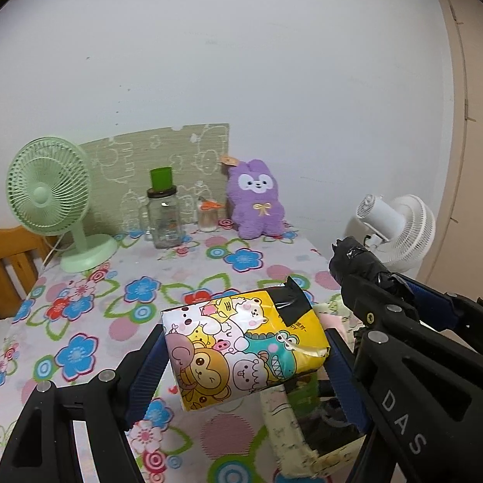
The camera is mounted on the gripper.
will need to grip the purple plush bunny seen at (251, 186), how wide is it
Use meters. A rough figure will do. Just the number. 0.12
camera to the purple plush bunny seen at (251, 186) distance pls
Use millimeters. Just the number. 578
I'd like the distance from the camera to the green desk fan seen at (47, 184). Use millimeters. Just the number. 317
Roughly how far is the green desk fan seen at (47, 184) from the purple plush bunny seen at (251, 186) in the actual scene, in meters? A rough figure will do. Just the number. 0.47
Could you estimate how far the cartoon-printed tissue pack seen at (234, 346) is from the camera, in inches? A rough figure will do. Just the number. 4
